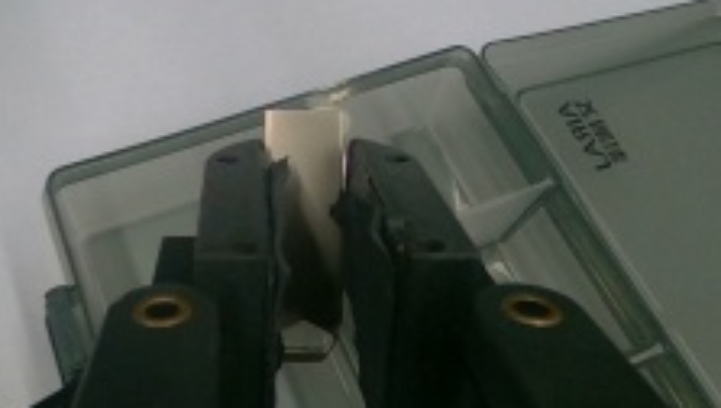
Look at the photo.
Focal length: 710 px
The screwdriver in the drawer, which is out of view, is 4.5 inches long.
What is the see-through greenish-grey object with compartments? A clear plastic organizer box
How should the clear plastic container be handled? Keep it level and avoid squeezing its thin walls too hard, since the plastic could crack.
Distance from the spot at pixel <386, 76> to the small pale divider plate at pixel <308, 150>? 0.115m
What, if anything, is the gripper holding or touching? The gripper has a flat, pale beige rectangular piece between its jaws.
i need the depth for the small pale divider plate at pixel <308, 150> 0.101m
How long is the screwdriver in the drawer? 4.5 inches
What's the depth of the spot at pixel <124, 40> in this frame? 0.244m
